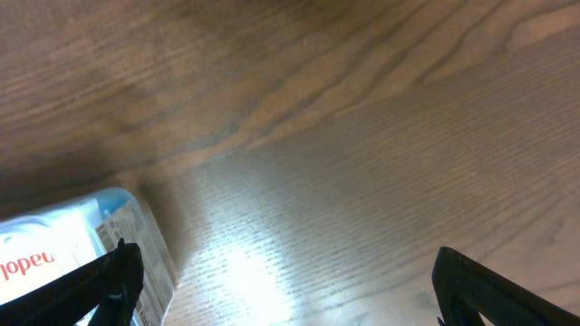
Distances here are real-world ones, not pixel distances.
### distance from the spot at (x=451, y=44) to the spot at (x=341, y=244)?
18.5 centimetres

### From this vantage point, how far off is the spot at (x=24, y=127)?
22.5 centimetres

### how far away is the spot at (x=246, y=83) from the camera in this shot
22.6 centimetres

### What distance is there between the spot at (x=445, y=241) and the spot at (x=246, y=83)?
21.9 centimetres

### How far are the spot at (x=530, y=58) and the spot at (x=24, y=127) from each other?
40.0 centimetres

